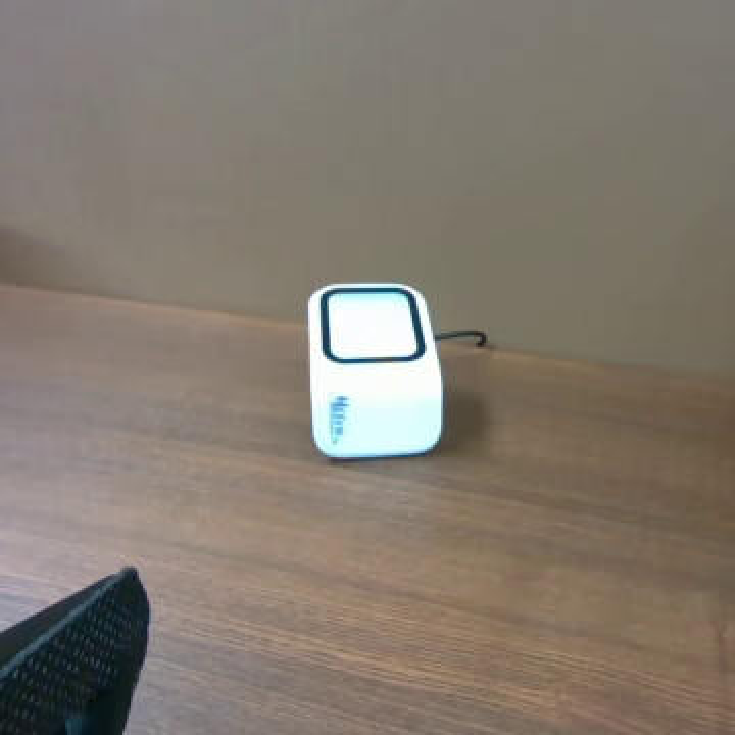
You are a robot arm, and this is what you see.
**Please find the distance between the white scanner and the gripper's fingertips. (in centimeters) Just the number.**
36.0

